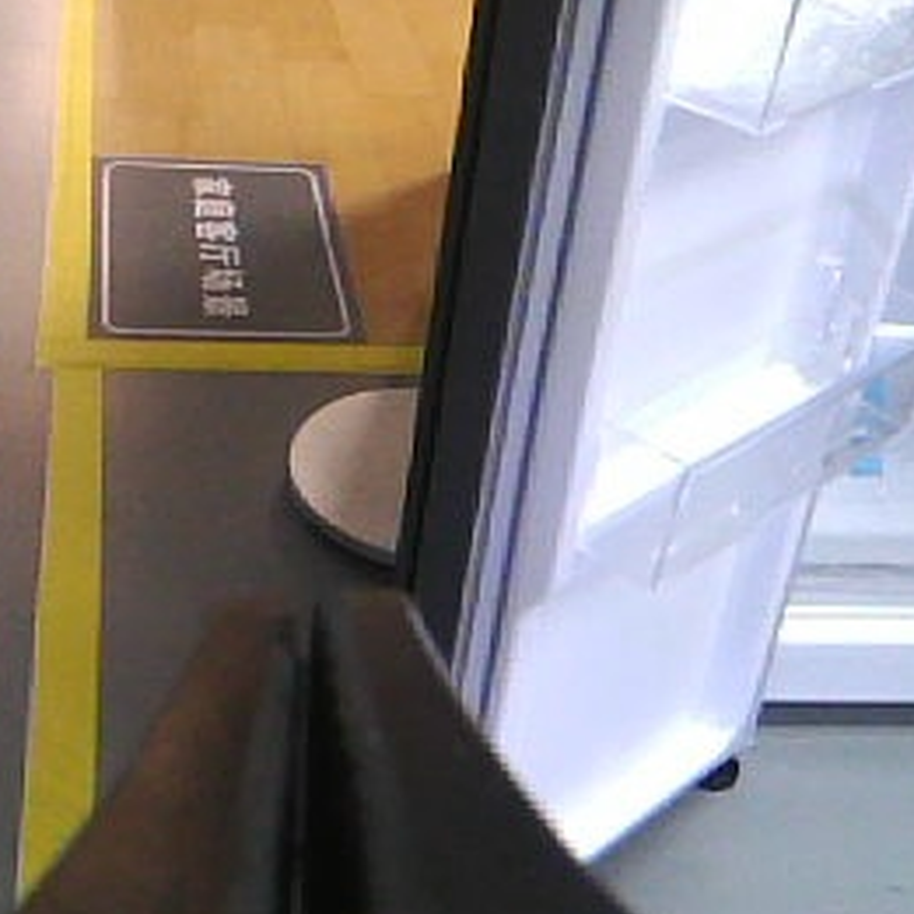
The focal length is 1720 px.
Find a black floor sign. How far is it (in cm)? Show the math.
Position in the image: (211, 250)
Edge pixels: (98, 245), (340, 253)
Size in pixels = √((340 - 98)² + (253 - 245)²) = 242 px
True size ≈ 29.2 cm
Depth = focal length × true size / size in pixels = 1720 × 29.2 / 242 = 207.5 cm
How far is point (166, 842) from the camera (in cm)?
8.4
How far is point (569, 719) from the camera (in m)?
1.112
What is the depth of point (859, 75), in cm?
86.1
